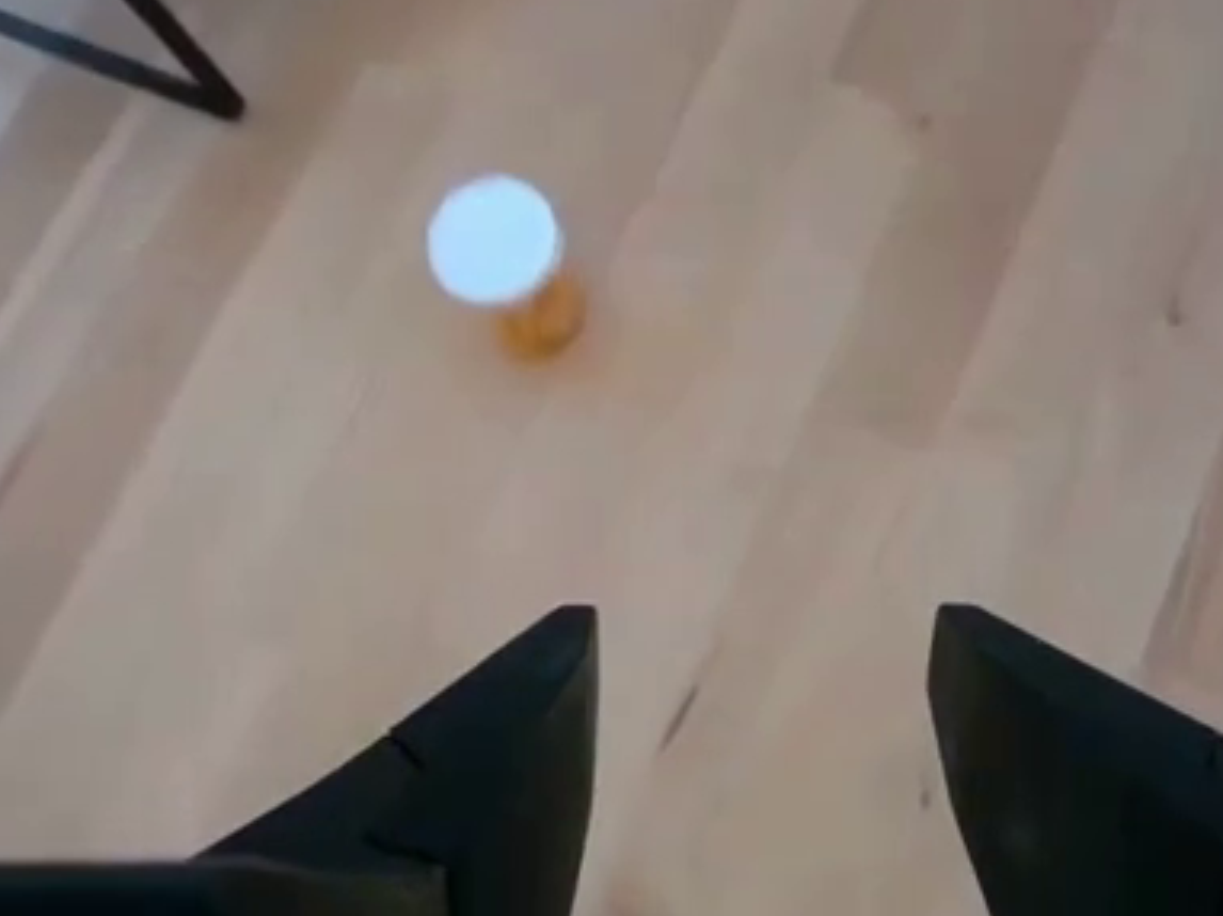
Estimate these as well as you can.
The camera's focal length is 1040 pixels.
the white cap physical width:
4.4 cm
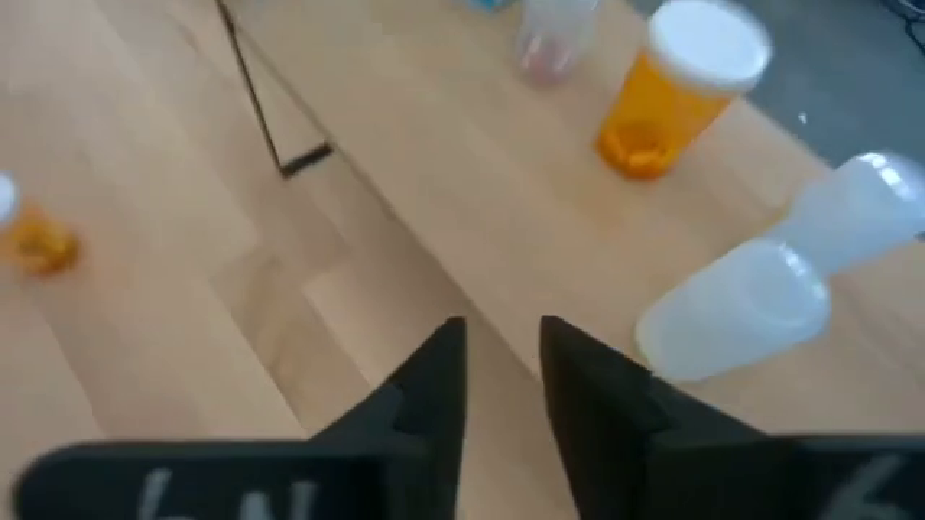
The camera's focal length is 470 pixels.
the small translucent white bottle near column 749, row 308 physical width:
3.2 cm
